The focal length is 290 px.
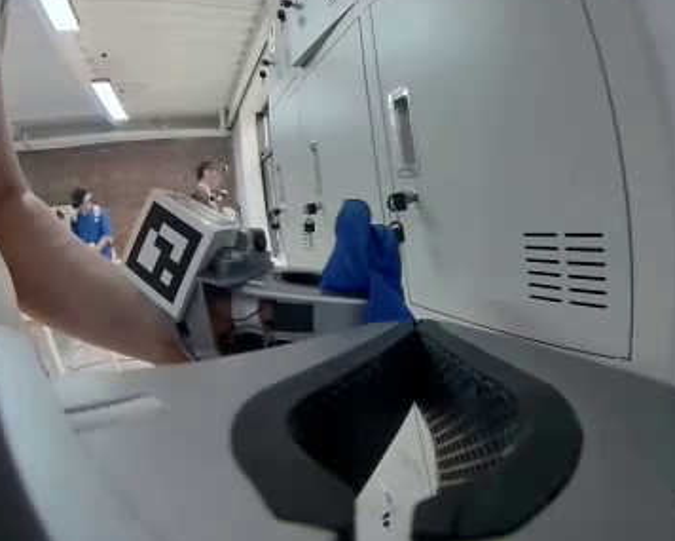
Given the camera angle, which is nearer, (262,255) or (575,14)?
(575,14)

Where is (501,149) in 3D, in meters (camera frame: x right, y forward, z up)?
(0.132, 0.191, 0.095)

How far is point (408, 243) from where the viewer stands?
13.57 inches

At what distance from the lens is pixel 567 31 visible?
10.5 centimetres

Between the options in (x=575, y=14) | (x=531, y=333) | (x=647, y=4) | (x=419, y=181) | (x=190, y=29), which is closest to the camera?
(x=647, y=4)

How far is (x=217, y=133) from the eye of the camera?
13.864 ft

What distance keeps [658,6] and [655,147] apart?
0.302 ft

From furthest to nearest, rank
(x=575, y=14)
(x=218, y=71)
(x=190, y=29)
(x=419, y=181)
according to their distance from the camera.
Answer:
(x=218, y=71)
(x=190, y=29)
(x=419, y=181)
(x=575, y=14)

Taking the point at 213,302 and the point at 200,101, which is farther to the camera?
the point at 200,101

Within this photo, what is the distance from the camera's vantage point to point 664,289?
0.113m

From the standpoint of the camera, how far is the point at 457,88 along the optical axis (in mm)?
209

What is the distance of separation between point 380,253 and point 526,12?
0.218m

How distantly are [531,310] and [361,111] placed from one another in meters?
0.332

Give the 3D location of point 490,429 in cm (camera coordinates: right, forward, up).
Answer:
(3.8, 7.2, -4.7)

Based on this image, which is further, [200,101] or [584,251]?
[200,101]

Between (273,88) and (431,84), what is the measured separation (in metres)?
0.672

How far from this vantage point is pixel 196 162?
4.328m

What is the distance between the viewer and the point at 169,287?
0.191 meters

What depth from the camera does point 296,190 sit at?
0.687 metres

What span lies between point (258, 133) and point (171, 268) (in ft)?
14.413

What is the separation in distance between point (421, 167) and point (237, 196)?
183.78 inches

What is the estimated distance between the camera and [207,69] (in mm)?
2836

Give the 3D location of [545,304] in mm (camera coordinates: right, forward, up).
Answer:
(165, 201, -38)
